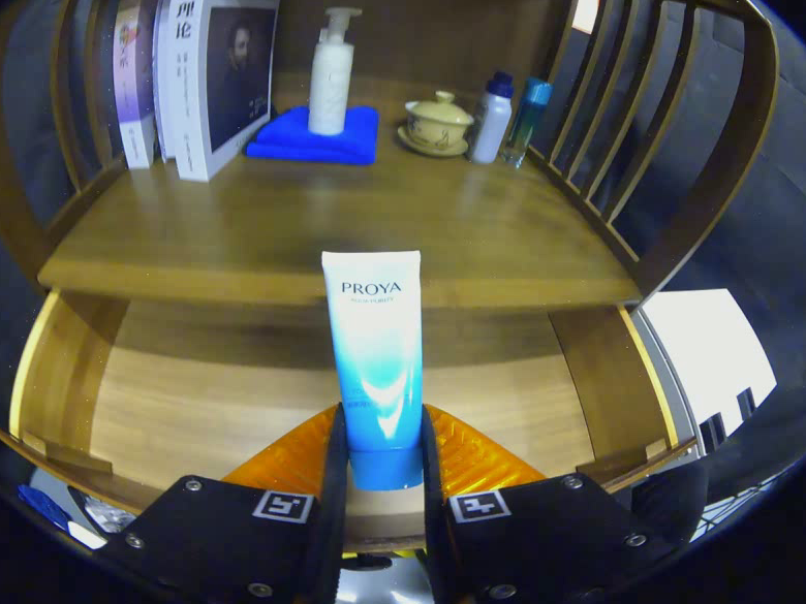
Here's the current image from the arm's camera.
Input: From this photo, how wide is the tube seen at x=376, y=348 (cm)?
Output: 3.1cm
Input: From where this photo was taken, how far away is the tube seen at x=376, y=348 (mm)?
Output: 115mm
